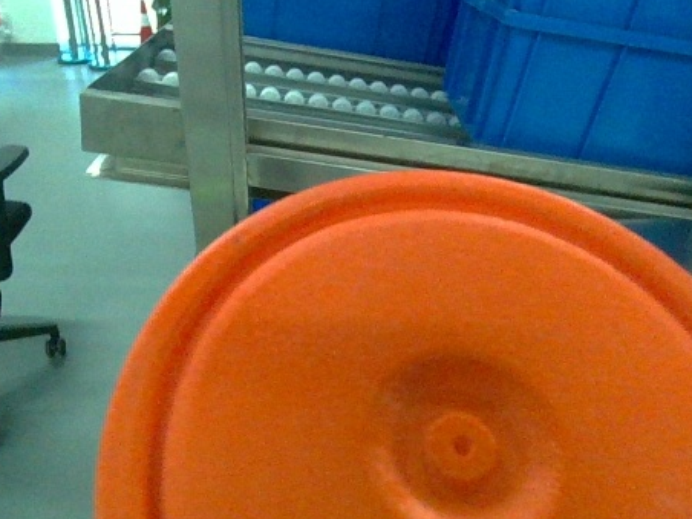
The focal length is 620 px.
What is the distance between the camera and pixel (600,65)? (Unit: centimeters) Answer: Around 74.3 cm.
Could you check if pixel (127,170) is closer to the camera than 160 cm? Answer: Yes.
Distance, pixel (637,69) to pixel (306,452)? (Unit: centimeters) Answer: Around 79.3 cm.
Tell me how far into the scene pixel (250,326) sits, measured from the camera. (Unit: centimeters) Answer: Around 7.7 cm.
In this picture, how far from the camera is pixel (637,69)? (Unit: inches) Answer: Around 29.4 in.
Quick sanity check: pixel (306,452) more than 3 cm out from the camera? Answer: Yes.
